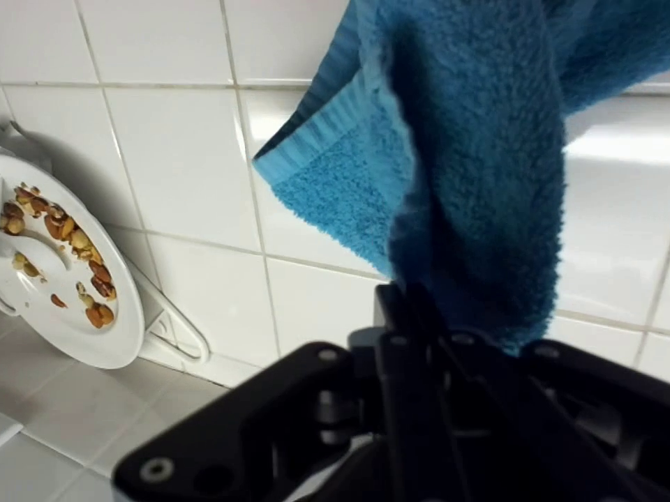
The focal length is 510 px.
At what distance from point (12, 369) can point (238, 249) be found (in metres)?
0.314

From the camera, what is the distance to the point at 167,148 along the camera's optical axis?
1.116ft

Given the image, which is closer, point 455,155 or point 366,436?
point 366,436

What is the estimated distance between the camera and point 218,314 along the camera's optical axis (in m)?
0.407

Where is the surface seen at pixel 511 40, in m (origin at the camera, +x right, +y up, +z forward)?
(0.044, 0.053, 0.132)

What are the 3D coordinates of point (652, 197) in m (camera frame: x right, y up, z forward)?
(0.135, 0.023, 0.226)

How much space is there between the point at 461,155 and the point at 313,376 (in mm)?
80

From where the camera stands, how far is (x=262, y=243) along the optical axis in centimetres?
34.5

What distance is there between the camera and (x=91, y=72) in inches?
13.22

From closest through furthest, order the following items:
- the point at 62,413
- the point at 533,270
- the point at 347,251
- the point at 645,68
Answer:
the point at 533,270 → the point at 645,68 → the point at 347,251 → the point at 62,413

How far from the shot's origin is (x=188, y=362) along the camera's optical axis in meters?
0.453

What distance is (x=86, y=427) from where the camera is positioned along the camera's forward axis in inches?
17.04

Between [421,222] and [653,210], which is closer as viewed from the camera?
[421,222]

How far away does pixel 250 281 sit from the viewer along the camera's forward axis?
0.370 metres

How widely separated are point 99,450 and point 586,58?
431 mm

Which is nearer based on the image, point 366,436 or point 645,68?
point 366,436

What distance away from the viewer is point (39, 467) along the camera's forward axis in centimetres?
40.0

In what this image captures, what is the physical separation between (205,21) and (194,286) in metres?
0.202

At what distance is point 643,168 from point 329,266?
0.577 feet

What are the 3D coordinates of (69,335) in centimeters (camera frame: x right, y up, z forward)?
(-26.1, -8.3, 49.0)

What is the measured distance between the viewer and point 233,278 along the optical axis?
377mm

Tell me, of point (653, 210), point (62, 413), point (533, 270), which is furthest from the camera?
point (62, 413)

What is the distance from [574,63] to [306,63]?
0.422ft
